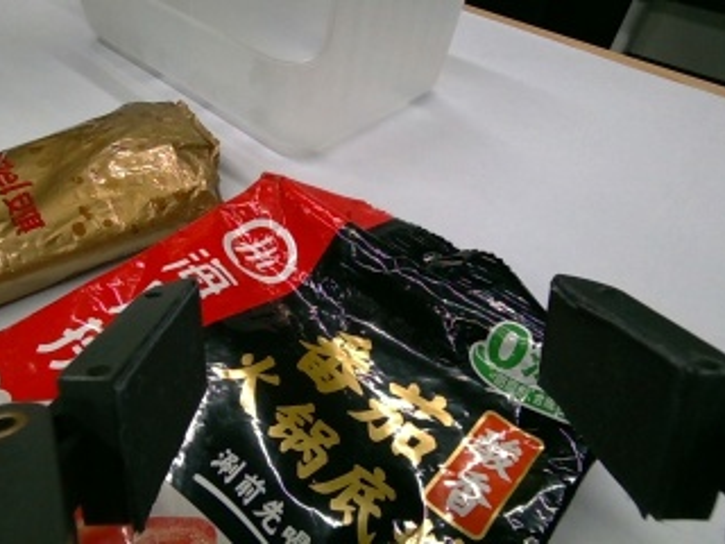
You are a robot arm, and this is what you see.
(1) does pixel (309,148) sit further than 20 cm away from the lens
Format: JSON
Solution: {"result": true}
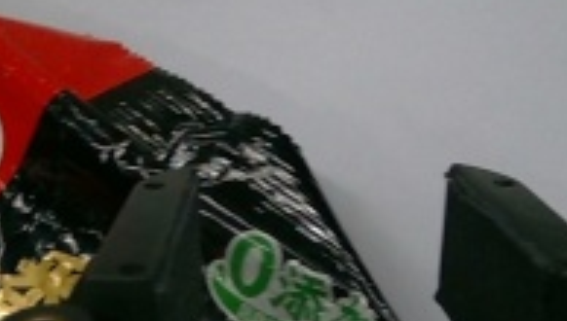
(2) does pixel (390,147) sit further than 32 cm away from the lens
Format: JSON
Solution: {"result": false}
